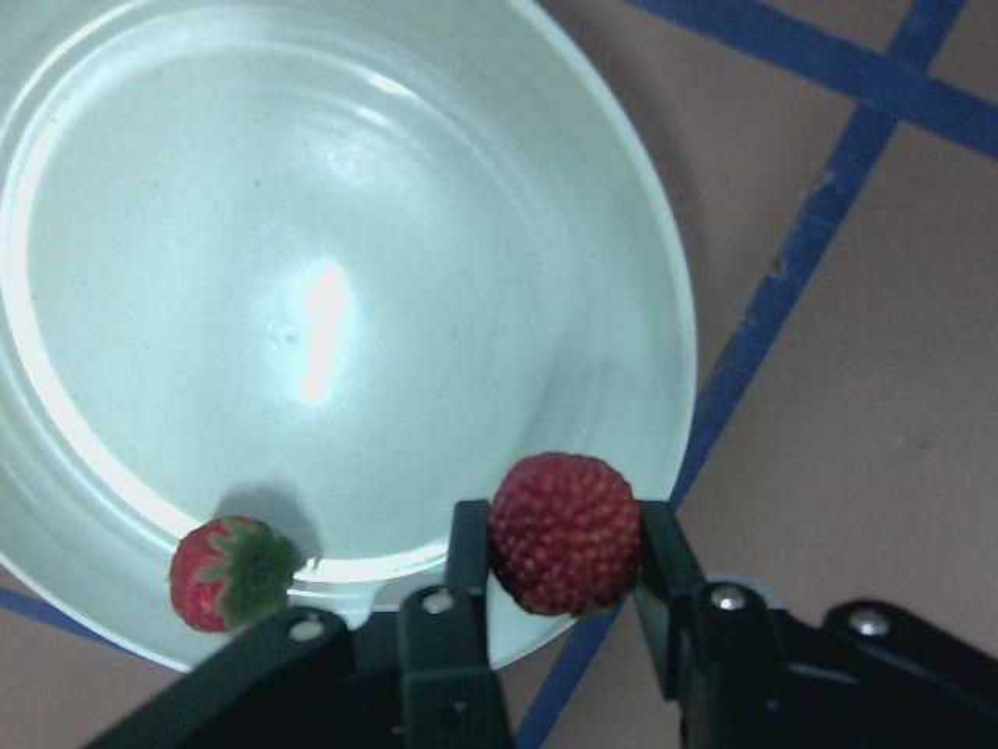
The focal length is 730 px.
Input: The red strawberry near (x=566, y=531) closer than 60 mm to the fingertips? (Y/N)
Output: Y
